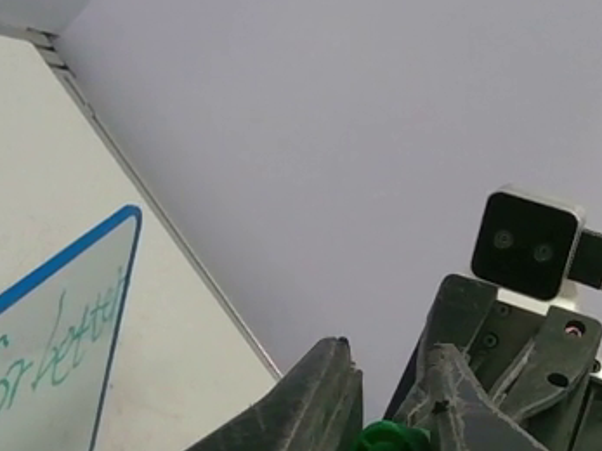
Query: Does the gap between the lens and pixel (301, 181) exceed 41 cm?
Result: Yes
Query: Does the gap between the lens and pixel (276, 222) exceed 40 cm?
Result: Yes
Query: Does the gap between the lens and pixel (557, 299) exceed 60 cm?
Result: No
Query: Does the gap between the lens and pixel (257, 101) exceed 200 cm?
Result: No
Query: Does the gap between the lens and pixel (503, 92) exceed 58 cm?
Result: Yes
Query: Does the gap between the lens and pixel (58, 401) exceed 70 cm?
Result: No
